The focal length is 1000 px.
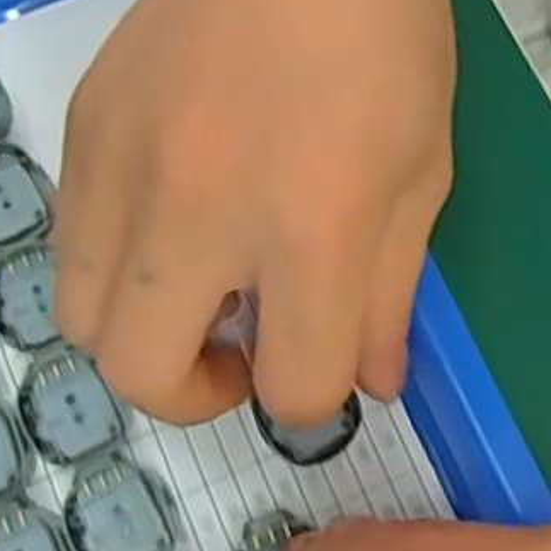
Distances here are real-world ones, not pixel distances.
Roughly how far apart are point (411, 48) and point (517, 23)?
199 millimetres

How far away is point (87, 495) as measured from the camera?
0.814 ft

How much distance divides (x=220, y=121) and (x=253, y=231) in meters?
0.021

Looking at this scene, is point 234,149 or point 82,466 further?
point 82,466

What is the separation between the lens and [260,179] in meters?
0.184

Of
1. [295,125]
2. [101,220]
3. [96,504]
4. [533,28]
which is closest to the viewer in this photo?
[295,125]

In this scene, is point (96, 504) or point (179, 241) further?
point (96, 504)

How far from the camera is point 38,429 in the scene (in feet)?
0.822

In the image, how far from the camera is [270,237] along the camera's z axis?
0.188 metres

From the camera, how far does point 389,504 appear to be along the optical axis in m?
0.254

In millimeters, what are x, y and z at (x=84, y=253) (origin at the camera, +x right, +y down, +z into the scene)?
(-40, -5, 211)

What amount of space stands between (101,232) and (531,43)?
0.751 ft

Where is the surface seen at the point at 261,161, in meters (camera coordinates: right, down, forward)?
(-0.003, -0.021, 0.184)

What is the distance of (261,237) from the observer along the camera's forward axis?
0.617ft

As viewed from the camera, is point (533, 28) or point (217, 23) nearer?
point (217, 23)

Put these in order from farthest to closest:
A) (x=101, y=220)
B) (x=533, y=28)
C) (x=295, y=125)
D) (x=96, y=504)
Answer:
1. (x=533, y=28)
2. (x=96, y=504)
3. (x=101, y=220)
4. (x=295, y=125)

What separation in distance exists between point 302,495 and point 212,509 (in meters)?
0.023

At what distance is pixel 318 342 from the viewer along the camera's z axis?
0.649ft

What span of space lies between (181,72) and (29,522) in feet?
0.398

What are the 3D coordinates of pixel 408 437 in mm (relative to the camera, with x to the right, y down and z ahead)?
(34, 41, 256)

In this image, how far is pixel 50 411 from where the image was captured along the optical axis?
0.252m

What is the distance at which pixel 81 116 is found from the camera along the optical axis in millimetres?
218

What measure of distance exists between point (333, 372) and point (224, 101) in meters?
0.059
